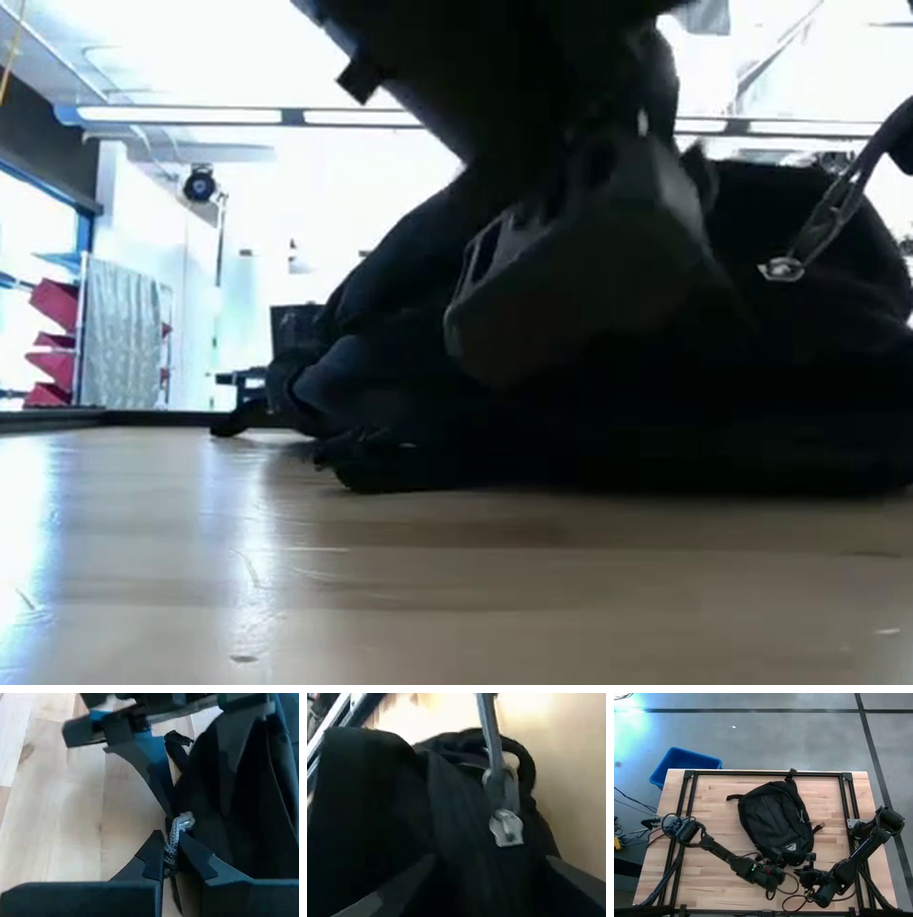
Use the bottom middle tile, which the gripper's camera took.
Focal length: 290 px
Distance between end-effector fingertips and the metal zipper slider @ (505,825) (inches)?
Around 0.8 inches.
